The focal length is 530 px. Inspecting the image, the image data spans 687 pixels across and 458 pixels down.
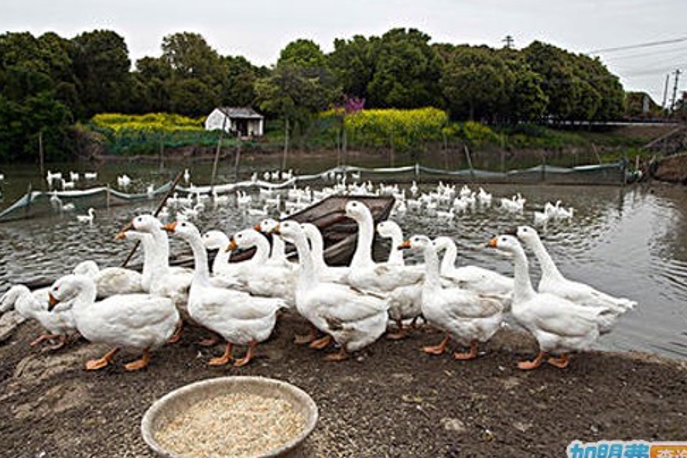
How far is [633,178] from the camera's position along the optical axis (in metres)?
27.0

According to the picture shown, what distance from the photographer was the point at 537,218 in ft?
53.1

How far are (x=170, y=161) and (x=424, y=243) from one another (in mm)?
34538

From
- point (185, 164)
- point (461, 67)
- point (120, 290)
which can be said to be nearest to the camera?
point (120, 290)

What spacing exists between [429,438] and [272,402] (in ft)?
3.97

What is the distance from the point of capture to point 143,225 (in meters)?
5.95

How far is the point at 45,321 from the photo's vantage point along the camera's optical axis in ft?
18.3

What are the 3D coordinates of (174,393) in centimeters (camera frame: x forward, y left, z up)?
(384, 125, -122)

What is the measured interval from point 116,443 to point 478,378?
3.12 meters

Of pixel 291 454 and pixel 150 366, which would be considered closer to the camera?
pixel 291 454

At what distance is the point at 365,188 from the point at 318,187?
4379 millimetres

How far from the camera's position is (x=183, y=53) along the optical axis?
61.6 metres

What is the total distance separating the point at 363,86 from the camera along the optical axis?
52511 millimetres

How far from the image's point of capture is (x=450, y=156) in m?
44.8

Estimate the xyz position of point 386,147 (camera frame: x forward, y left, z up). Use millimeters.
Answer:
(44074, -3566, 6722)

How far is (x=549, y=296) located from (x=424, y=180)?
22.3 metres

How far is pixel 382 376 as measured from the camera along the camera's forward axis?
193 inches

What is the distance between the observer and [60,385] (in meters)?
4.73

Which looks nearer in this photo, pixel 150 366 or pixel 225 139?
pixel 150 366

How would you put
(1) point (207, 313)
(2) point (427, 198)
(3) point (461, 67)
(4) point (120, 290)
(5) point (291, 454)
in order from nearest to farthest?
(5) point (291, 454) → (1) point (207, 313) → (4) point (120, 290) → (2) point (427, 198) → (3) point (461, 67)

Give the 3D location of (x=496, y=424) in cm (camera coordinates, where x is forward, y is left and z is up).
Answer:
(407, -119, -152)

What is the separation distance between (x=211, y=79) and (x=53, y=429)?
179 ft

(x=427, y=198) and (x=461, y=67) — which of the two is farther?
(x=461, y=67)
